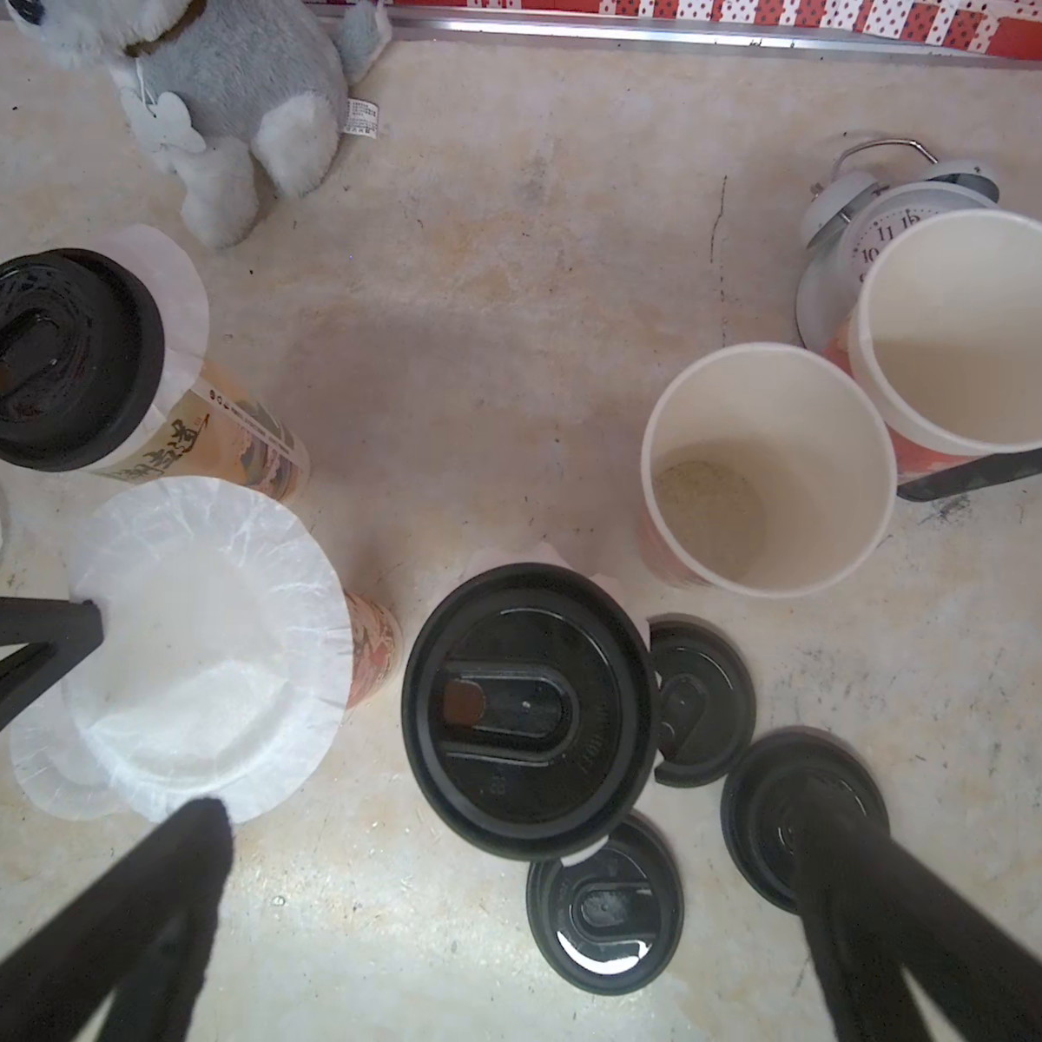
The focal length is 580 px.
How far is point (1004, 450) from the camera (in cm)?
19.7
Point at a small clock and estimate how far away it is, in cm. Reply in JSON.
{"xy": [860, 214], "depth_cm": 35.0}
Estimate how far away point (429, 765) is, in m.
0.18
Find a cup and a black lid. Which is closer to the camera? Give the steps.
Cup: at (981, 334), depth ≈ 23.9 cm
Black lid: at (530, 678), depth ≈ 19.0 cm
Depths: 19.0 < 23.9
Closer: black lid
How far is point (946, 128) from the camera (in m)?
0.41
